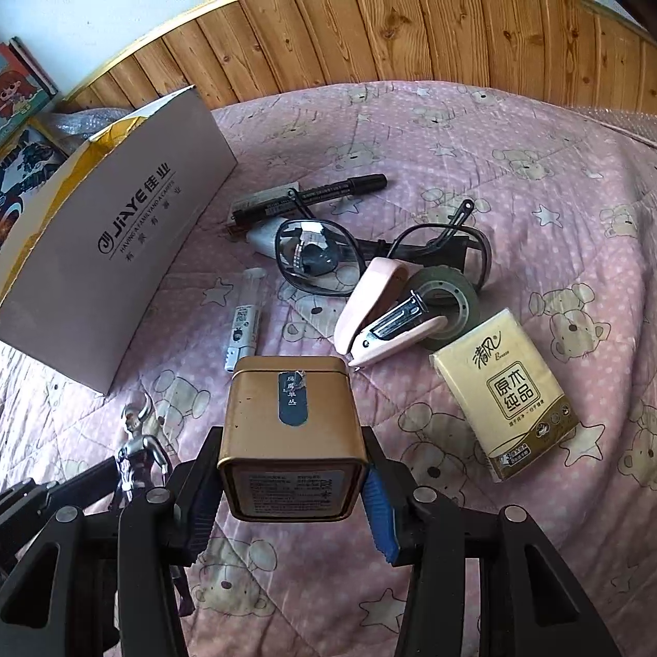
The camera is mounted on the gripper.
<question>Which direction, right or left from the camera's perspective, does the tissue pack at (508, 394) travel if someone pushes it directly toward the black marker at (317, 197)?</question>
<answer>Left</answer>
<question>Sweeping your eyes across the image from right to left, which do you reach first, the pink stapler at (374, 317) or the white tube at (244, 317)?</question>
<answer>The pink stapler</answer>
<question>If the photo were rotated 180 degrees, which side of the black marker at (317, 197) would the tape roll at (446, 296) be on, left or right?</question>
<answer>Left</answer>
<question>Which vertical edge of the frame is not the closest one to the tissue pack at (508, 394), left or right?</question>
<answer>Left</answer>
<question>Drag the tape roll at (446, 296) horizontally toward the nearest side edge of the frame. Which of its sides is at the back, left or right?</question>
<answer>Left</answer>
